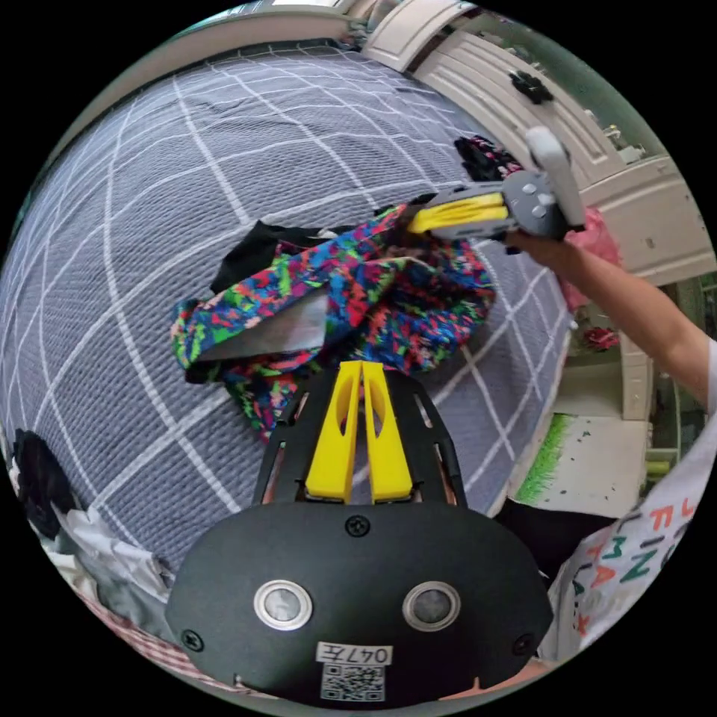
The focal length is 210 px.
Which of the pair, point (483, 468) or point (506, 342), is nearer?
point (483, 468)

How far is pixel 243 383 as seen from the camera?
156 mm

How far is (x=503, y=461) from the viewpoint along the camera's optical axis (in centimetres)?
29.9

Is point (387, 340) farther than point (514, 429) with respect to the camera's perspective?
No

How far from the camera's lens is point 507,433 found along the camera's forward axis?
0.308m

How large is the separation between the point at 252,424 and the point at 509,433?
0.401 metres

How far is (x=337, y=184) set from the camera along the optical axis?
230 mm

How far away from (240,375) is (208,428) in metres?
0.067

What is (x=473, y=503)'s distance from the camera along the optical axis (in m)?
0.264

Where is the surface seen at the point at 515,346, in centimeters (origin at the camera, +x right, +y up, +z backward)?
(29.8, 3.3, -33.9)

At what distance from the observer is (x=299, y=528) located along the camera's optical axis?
4.4 cm

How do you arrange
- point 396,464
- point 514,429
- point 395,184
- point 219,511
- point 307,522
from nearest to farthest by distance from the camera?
1. point 307,522
2. point 396,464
3. point 219,511
4. point 395,184
5. point 514,429

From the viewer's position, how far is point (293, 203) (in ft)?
0.680

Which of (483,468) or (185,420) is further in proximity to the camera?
(483,468)

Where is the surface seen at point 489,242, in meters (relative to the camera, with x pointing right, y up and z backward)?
(0.265, 0.249, -0.343)

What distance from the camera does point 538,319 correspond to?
1.308 feet

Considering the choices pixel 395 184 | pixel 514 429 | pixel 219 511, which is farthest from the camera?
pixel 514 429

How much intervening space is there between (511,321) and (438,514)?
1.370 feet

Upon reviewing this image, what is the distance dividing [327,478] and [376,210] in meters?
0.287

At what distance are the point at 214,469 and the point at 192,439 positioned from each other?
35mm

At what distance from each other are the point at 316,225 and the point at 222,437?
0.251 meters

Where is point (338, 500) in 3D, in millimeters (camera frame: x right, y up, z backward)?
(-7, -45, -61)

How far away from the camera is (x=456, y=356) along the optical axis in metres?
0.274
